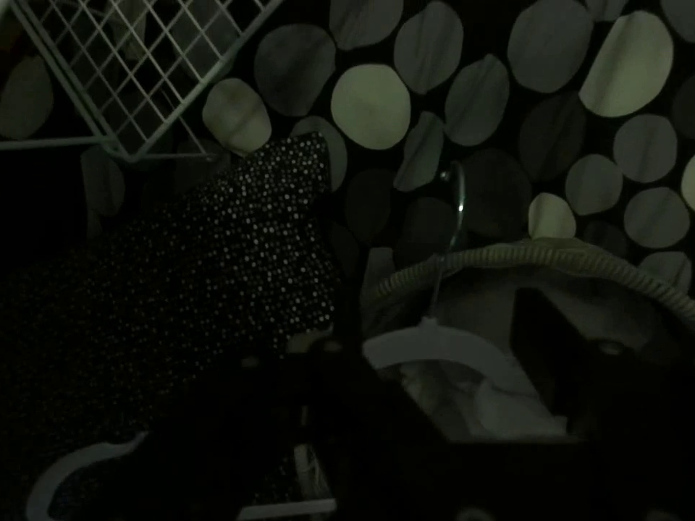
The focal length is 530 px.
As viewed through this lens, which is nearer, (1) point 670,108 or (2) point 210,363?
(1) point 670,108

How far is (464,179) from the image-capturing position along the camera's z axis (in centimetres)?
53.0

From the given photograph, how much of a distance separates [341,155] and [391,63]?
0.108 meters

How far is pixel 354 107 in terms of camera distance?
56.8 centimetres

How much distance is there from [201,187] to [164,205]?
0.046m

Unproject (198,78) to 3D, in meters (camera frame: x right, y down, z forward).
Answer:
(-0.175, -0.212, 0.617)

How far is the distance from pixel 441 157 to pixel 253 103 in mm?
233

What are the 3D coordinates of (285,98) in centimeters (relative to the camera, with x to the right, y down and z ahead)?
(-7.0, -18.3, 59.9)

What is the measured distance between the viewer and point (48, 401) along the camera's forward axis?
622 mm

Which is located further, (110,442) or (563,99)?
(110,442)

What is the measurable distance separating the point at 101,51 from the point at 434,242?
491 millimetres

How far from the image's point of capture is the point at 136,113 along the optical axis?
0.663 m

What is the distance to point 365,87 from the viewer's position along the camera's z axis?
1.839 ft

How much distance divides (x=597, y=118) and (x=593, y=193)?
67 mm

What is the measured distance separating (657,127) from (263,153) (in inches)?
14.28

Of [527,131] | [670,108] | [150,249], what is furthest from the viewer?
[150,249]

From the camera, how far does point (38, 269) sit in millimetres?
629

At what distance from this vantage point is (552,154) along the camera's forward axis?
1.631ft

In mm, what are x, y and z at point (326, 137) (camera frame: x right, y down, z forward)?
(-24, -135, 585)

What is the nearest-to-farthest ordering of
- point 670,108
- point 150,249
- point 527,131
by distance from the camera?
point 670,108 → point 527,131 → point 150,249

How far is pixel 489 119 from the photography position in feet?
1.691

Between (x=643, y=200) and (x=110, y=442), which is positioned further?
(x=110, y=442)

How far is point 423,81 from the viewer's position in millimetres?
536
